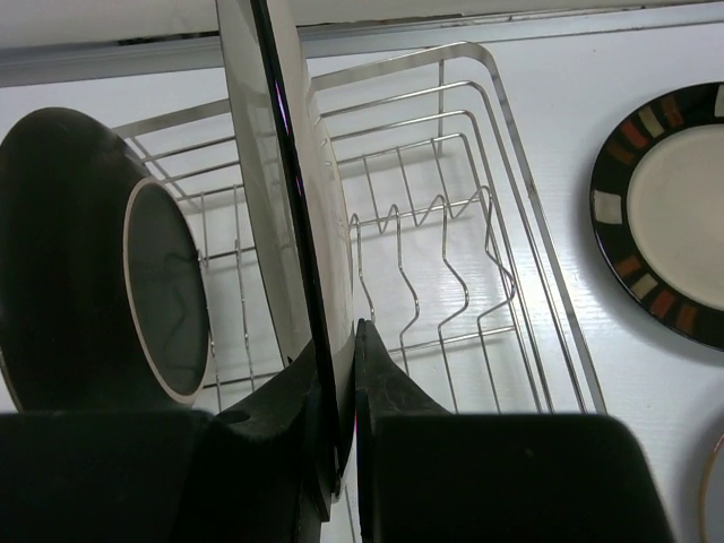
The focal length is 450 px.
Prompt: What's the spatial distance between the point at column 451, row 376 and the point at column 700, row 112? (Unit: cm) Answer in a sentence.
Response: The vector from the point at column 451, row 376 to the point at column 700, row 112 has a length of 30.1 centimetres.

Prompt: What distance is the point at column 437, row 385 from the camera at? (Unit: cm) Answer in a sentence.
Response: The estimated depth of the point at column 437, row 385 from the camera is 35.3 centimetres.

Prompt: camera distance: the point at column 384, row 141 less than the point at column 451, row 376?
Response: No.

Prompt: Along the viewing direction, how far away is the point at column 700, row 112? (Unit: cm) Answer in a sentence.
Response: Seen from the camera, the point at column 700, row 112 lies at a depth of 36.7 centimetres.

